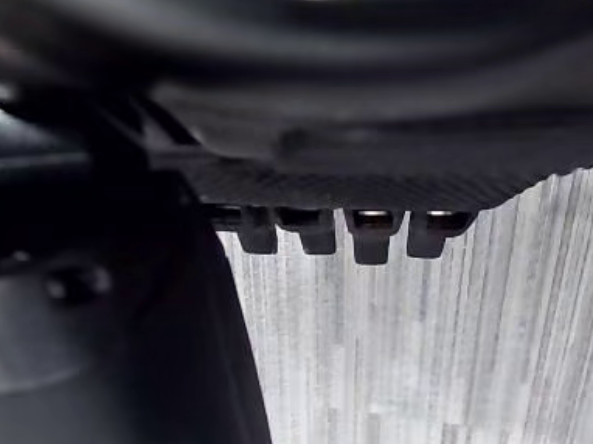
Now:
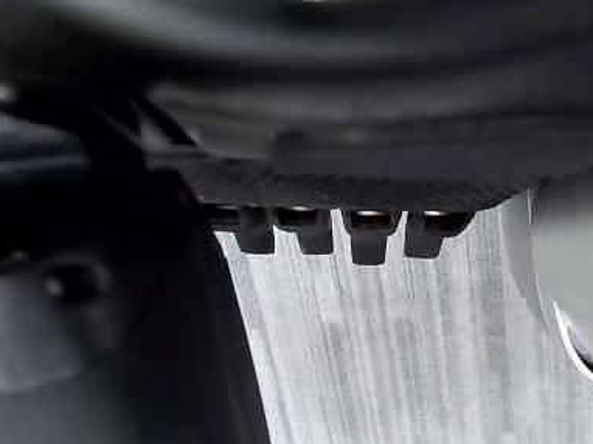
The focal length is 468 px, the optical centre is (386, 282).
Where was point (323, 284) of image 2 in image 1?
hidden
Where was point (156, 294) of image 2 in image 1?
on the gripper
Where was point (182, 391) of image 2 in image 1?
on the gripper
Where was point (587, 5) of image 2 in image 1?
on the gripper
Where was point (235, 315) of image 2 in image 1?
on the gripper
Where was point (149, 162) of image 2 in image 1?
on the gripper
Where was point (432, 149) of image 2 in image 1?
on the gripper
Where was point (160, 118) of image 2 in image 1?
on the gripper
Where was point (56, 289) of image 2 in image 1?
on the gripper
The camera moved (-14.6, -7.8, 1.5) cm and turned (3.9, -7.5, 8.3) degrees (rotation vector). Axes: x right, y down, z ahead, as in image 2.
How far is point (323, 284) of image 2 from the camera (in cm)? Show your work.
In image 1: hidden, so can't triangulate
Depth: about 75.8 cm
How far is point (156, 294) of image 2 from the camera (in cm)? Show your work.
In image 1: it moves with the camera, so can't triangulate
Depth: about 6.0 cm
